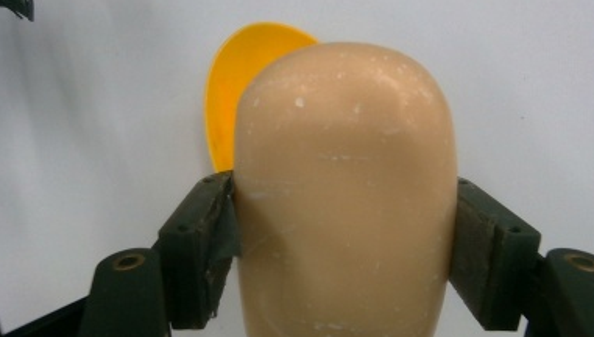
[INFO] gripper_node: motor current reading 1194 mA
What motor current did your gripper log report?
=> 1194 mA
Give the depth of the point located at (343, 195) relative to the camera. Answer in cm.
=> 7.6 centimeters
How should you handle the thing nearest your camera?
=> Grip its sides evenly and move slowly, as it may slip
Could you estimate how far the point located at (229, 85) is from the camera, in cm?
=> 17.9 centimeters
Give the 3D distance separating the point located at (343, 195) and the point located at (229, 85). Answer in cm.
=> 12.4 centimeters
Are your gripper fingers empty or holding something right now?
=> Holding something
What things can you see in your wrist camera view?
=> A smooth tan rounded object, a yellow-orange curved item, dark gripper fingers, a pale surface
